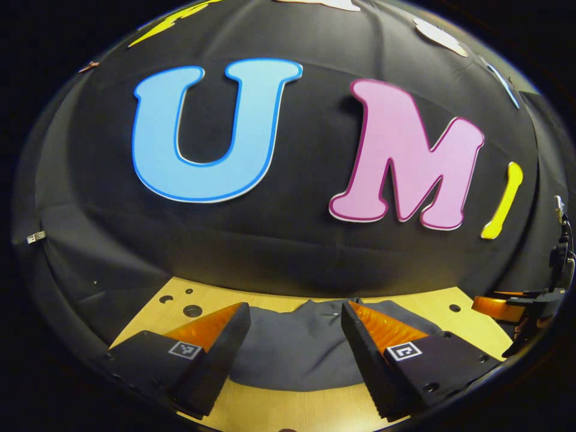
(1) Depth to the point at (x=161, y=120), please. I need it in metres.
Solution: About 0.264 metres.
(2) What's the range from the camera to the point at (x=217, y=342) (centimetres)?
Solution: Around 8.0 centimetres.
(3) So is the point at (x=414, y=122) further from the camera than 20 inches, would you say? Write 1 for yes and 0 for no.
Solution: 0
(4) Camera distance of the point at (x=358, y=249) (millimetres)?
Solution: 394 millimetres from the camera.
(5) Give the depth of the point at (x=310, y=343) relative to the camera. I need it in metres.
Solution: About 0.353 metres from the camera.
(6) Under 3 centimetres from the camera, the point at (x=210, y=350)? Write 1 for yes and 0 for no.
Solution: 0
